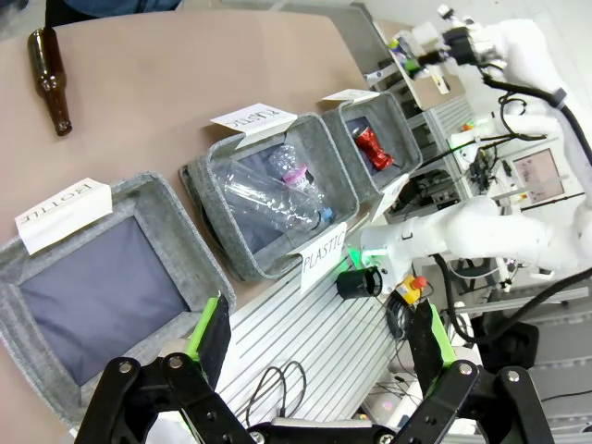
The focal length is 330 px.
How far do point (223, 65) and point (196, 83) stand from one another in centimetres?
8.6

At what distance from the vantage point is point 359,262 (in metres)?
0.753

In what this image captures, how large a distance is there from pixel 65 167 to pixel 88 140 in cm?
5.1

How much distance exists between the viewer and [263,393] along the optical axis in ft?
1.714

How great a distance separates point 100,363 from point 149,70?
0.442 meters

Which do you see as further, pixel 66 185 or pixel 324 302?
pixel 324 302

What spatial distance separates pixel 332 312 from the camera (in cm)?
68.3

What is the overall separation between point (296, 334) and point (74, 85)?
56.0 centimetres

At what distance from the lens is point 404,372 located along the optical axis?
77.9 cm

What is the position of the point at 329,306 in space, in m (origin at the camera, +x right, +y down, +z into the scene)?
(0.056, 0.140, 0.682)

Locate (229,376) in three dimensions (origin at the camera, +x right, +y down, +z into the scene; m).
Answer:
(-0.117, 0.220, 0.495)

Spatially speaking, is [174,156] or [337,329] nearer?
[174,156]

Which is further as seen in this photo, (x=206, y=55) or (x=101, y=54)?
(x=206, y=55)

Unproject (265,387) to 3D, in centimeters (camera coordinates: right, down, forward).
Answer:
(-6.4, 25.2, 53.0)

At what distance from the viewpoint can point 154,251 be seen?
0.430 meters

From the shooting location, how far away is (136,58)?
43.9cm

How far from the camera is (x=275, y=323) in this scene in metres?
0.585

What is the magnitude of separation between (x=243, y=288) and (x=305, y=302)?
159 millimetres

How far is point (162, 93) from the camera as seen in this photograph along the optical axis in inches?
18.21

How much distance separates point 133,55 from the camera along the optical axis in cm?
43.6

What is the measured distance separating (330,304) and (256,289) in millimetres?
197
